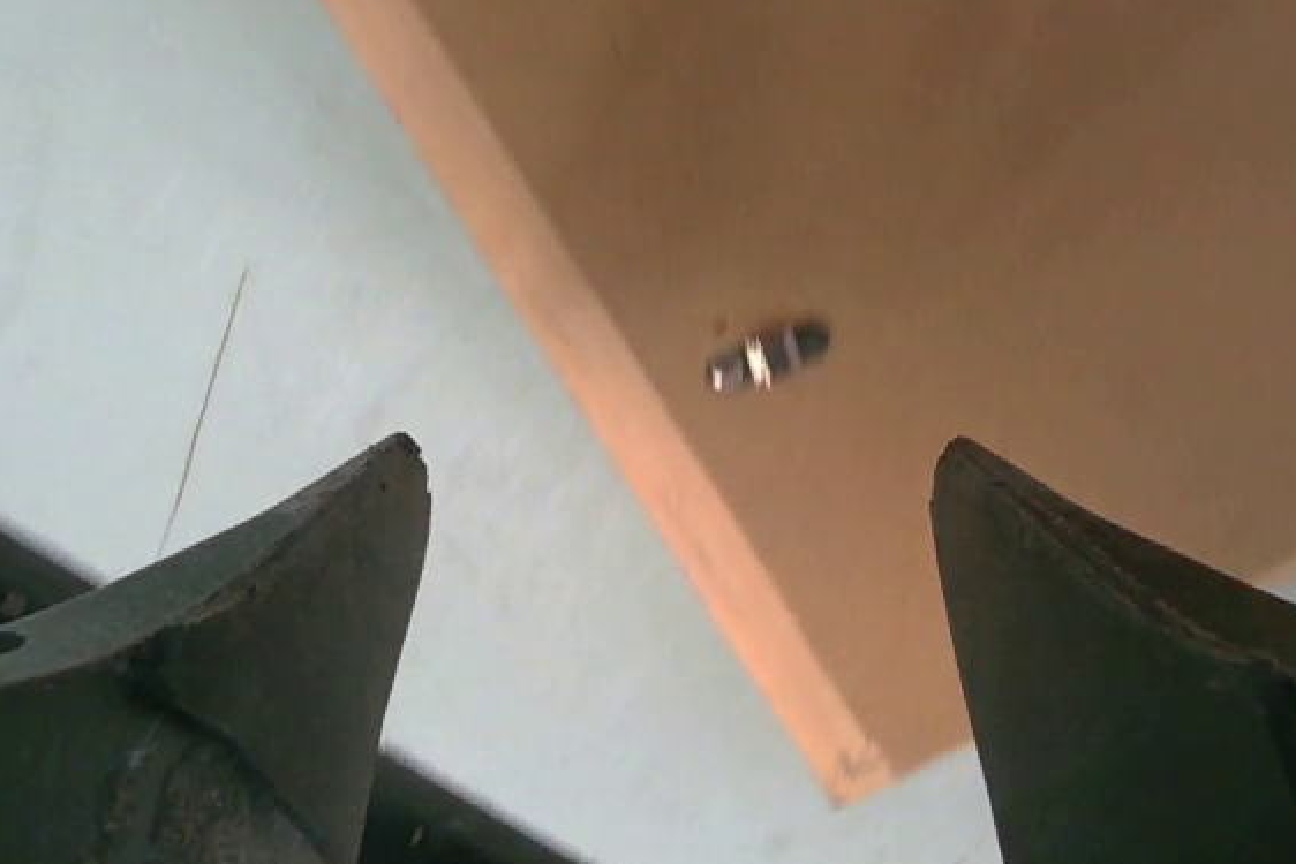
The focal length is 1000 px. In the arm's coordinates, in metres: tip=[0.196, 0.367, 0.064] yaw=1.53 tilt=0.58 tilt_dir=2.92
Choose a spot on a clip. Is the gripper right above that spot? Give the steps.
Clip: pixel (769, 351)
Where the gripper would land: (656, 374)
Error right in the picture ≈ 0.021 m
Error up in the picture ≈ 0.005 m
Picture right, in the arm's axes = (cos(yaw), sin(yaw)) = (cos(1.53), sin(1.53)) = (0.041, 0.999)
Picture up, in the arm's axes = (-sin(yaw), cos(yaw)) = (-0.999, 0.041)
Move = error right × picture right + error up × picture up = 0.021 × (0.041, 0.999) + 0.005 × (-0.999, 0.041) = (-0.004, 0.021) m
New position = tip + move = (0.196, 0.367) + (-0.004, 0.021) = (0.192, 0.388) m
Distance to move = √((-0.004)² + 0.021²) = 0.021 m
Lined up (within 0.02 m)? 0.021 ≥ 0.02, so no
